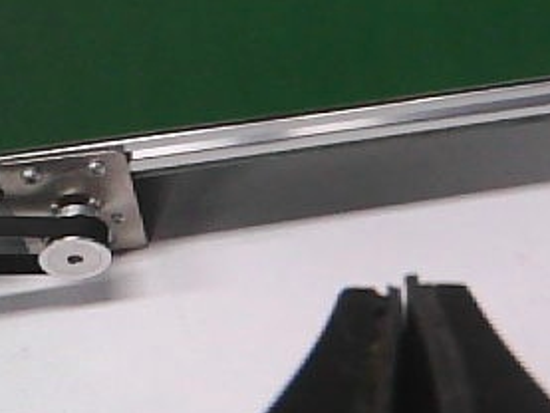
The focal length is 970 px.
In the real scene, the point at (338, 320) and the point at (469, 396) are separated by 2.4cm, point to point.
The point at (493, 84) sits 39.8cm from the camera.
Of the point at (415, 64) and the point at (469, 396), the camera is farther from the point at (415, 64).
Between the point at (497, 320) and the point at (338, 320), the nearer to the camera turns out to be the point at (338, 320).
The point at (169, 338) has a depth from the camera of 42.0cm.
